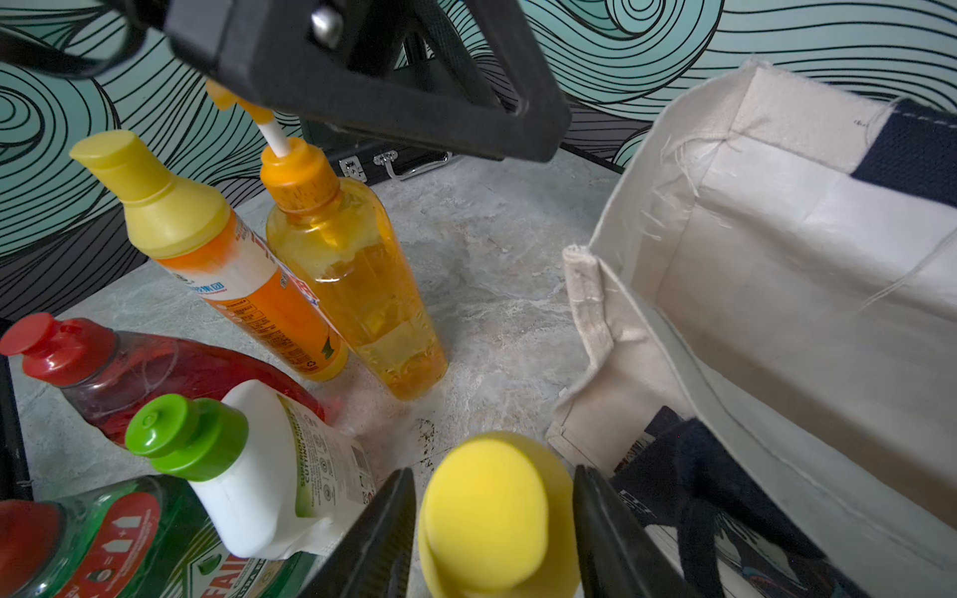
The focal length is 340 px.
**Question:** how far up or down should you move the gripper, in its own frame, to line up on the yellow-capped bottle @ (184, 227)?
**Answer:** 34 mm up

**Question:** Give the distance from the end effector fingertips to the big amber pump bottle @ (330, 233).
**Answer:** around 157 mm

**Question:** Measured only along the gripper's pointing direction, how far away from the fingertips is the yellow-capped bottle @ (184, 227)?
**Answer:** around 128 mm

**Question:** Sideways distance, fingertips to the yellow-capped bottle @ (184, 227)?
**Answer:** 179 mm to the left

